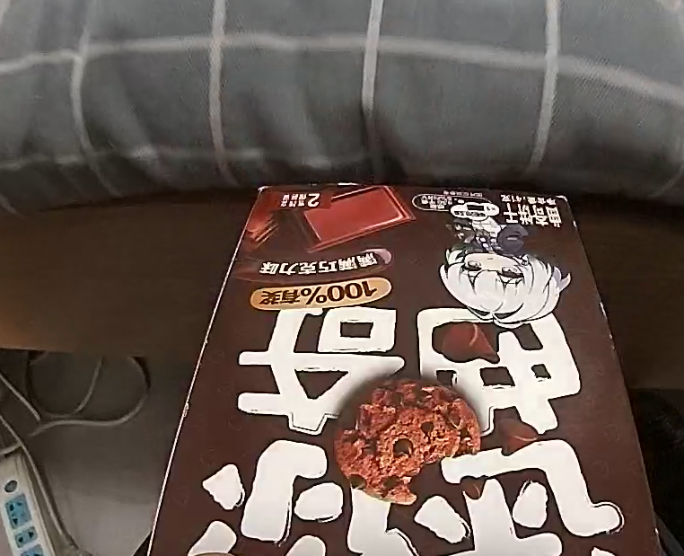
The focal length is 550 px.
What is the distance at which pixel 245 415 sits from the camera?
0.338ft

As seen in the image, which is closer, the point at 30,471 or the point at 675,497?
the point at 675,497

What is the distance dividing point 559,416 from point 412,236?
0.06 meters

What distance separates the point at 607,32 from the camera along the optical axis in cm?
13.7

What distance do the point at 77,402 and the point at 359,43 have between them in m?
0.62

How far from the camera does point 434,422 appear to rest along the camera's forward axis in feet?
0.33

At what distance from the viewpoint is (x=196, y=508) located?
0.09m

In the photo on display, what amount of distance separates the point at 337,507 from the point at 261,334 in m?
0.04

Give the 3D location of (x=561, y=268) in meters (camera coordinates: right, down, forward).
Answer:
(0.054, -0.004, 0.129)

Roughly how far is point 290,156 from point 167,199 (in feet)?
0.25

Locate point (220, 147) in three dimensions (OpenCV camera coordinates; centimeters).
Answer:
(-3.8, -4.1, 16.7)

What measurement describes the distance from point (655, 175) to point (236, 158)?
0.431ft

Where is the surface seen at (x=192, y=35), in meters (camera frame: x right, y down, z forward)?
(-0.046, -0.074, 0.152)

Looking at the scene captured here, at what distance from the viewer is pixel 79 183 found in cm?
18.4

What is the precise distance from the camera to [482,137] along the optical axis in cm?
15.0

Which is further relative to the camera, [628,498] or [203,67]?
[203,67]

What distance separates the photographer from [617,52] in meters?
0.14

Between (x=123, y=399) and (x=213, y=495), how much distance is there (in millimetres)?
594

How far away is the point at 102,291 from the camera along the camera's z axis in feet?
0.95

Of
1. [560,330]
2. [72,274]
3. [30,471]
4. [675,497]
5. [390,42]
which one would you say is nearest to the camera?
[560,330]

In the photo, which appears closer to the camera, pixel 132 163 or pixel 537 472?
pixel 537 472

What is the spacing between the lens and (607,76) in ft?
0.45

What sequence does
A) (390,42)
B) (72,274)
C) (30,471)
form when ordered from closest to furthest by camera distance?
(390,42) < (72,274) < (30,471)
